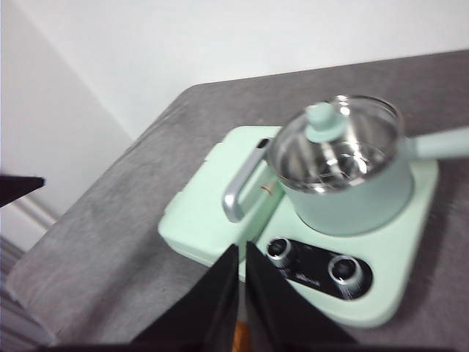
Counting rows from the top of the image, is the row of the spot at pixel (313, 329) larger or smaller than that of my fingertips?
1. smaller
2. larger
2

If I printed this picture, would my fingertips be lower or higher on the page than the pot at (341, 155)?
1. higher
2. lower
2

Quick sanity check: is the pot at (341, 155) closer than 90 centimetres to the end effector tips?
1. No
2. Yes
2

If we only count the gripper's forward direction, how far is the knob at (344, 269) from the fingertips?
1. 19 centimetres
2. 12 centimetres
1

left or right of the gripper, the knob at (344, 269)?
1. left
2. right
2

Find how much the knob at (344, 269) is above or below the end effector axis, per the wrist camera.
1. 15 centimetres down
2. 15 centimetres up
1

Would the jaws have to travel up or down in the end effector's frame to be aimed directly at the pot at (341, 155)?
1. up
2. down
2

